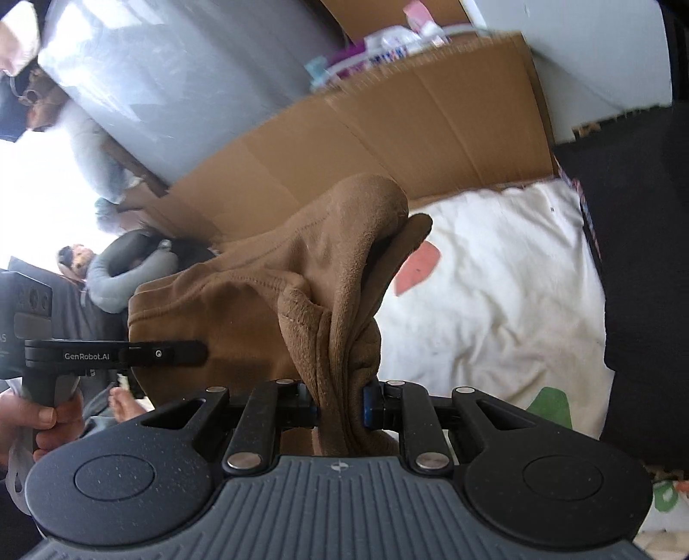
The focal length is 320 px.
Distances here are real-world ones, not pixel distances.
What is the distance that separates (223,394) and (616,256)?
24.7cm

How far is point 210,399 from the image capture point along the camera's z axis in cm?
8.4

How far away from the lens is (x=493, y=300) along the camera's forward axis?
0.317 m

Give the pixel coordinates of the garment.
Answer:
[302, 276]

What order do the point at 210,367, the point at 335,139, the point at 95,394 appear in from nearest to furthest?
the point at 210,367 → the point at 335,139 → the point at 95,394

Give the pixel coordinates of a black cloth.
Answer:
(637,259)

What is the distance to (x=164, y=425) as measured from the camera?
7.2 cm

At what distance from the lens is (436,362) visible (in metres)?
0.326

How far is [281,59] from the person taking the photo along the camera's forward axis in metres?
0.453

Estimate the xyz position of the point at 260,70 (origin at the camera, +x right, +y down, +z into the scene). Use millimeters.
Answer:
(-140, -382, 439)

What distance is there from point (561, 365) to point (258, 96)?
57.9cm

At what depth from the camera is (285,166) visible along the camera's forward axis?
1.660ft

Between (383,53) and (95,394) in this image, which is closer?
(383,53)

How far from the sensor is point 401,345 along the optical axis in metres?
0.362

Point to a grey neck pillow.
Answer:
(125, 267)

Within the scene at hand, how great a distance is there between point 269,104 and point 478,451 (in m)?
0.576

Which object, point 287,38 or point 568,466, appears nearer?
point 568,466

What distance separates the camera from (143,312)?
0.665 feet

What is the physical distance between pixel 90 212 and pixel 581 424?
1079 mm

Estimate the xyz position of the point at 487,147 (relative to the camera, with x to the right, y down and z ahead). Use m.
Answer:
(0.187, -0.190, 0.355)
